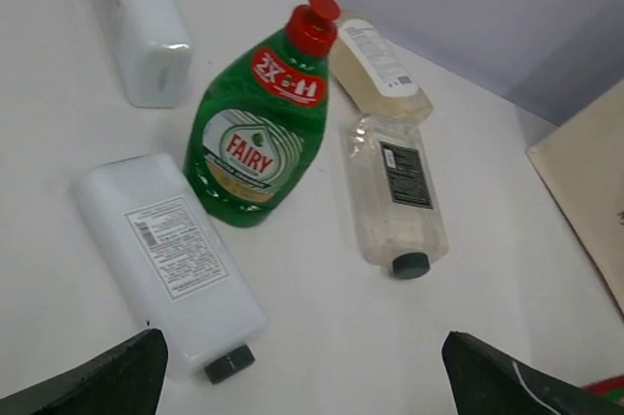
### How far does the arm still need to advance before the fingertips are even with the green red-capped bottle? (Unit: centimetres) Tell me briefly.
Approx. 21.7 centimeters.

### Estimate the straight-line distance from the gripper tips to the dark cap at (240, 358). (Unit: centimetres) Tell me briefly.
The gap is 20.3 centimeters.

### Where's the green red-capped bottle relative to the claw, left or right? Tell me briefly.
I'm going with left.

